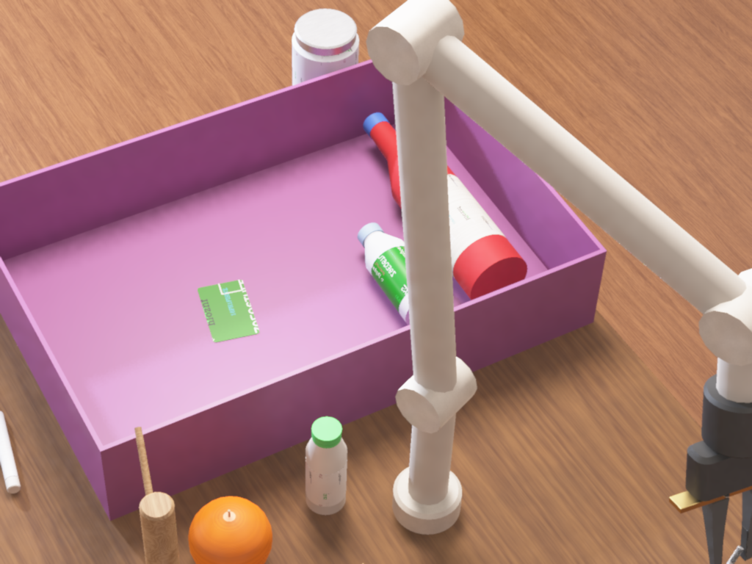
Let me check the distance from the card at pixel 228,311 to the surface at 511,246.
roughly 0.33 m
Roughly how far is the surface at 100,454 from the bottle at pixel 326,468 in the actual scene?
roughly 0.23 m
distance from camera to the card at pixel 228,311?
roughly 2.02 m
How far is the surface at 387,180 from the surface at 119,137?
roughly 1.27 m
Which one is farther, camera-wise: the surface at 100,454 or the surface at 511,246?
the surface at 511,246
